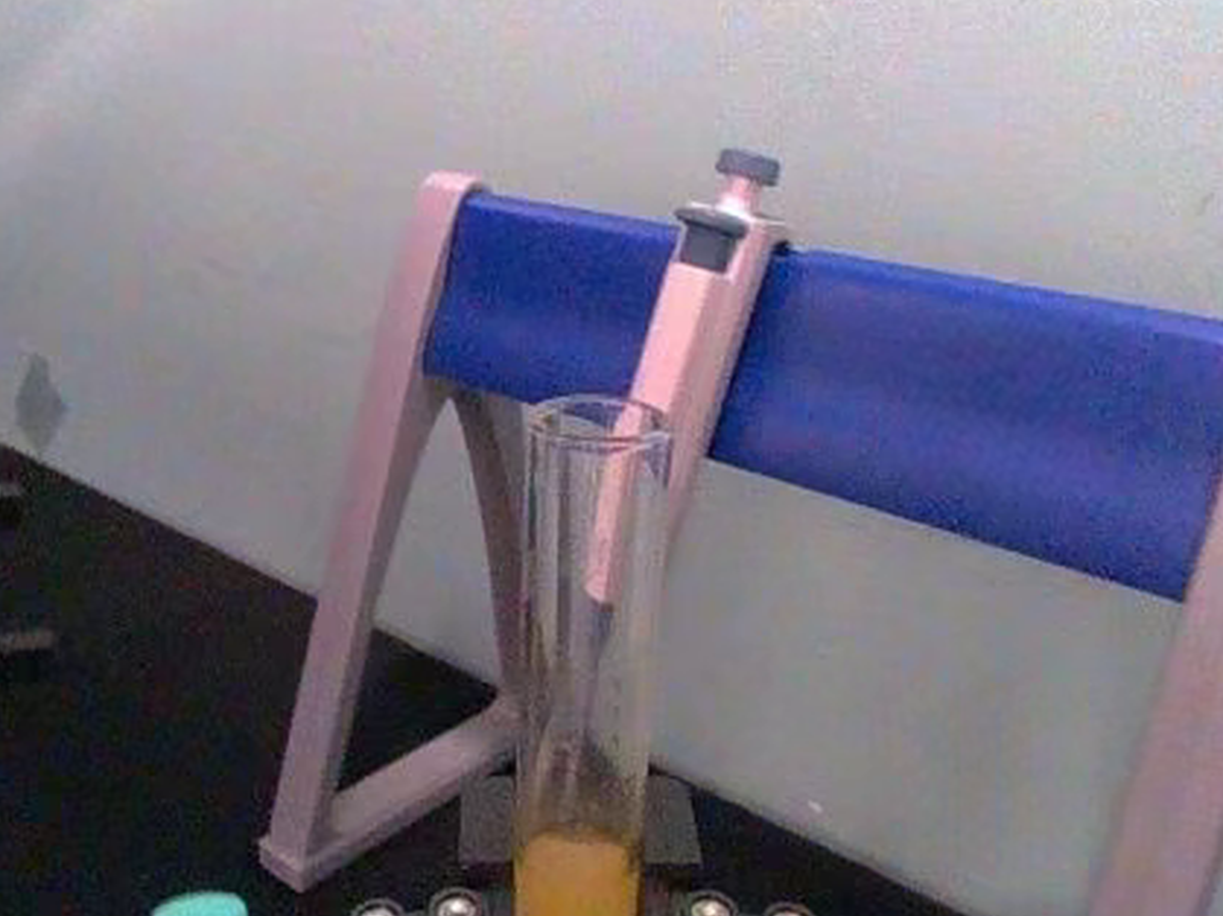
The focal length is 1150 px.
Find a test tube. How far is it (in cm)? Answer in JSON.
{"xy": [596, 447], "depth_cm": 12.0}
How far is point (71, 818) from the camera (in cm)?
48.9
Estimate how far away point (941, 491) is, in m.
0.311
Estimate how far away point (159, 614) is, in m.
0.665
